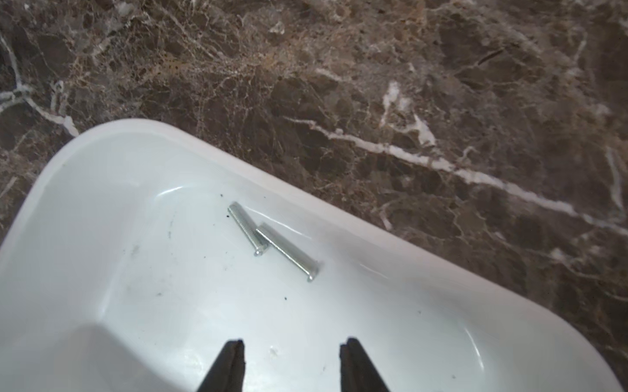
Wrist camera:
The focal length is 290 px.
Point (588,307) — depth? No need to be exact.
around 18cm
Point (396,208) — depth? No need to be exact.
around 18cm
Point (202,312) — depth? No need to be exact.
around 17cm
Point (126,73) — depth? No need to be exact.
around 19cm
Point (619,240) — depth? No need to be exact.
around 18cm
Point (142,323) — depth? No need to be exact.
around 17cm
